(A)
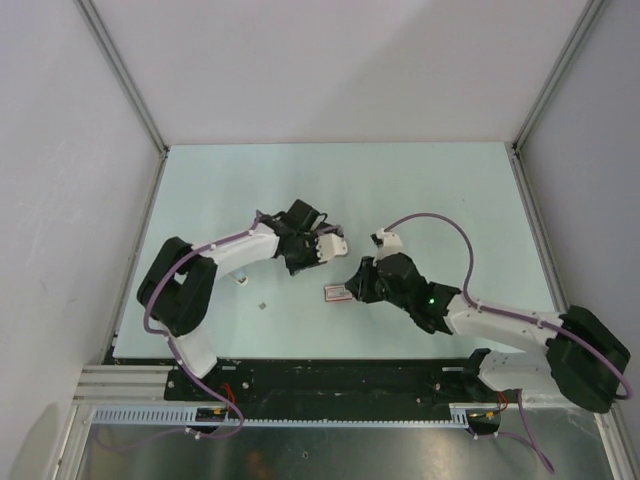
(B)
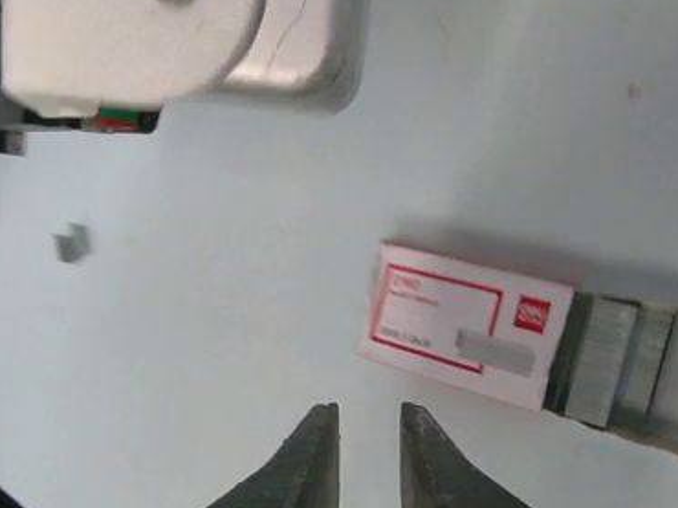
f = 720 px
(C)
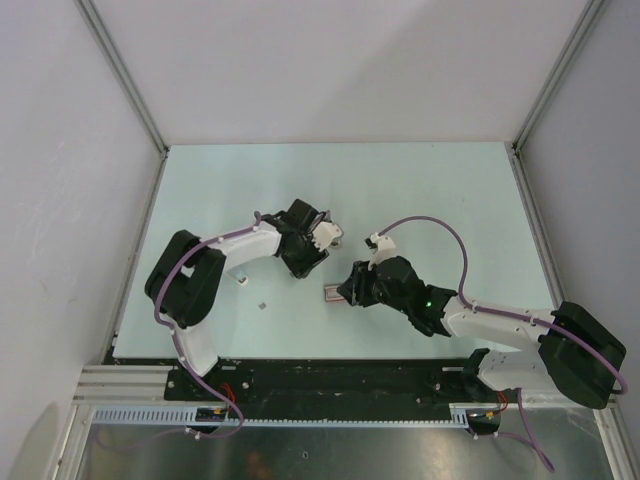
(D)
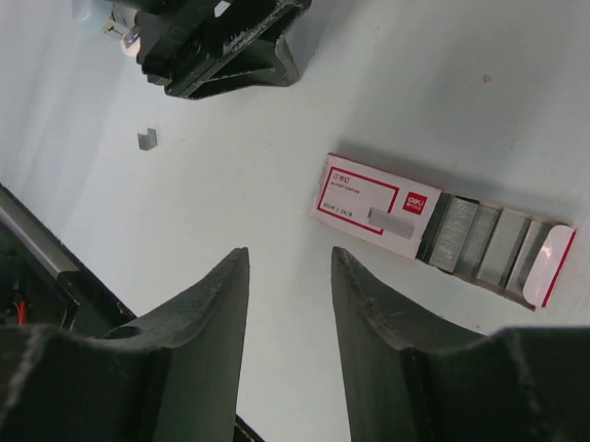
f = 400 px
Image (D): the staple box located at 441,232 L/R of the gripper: right
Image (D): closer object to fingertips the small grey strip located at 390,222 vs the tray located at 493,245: small grey strip
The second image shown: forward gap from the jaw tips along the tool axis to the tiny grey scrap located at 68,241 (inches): 6.3
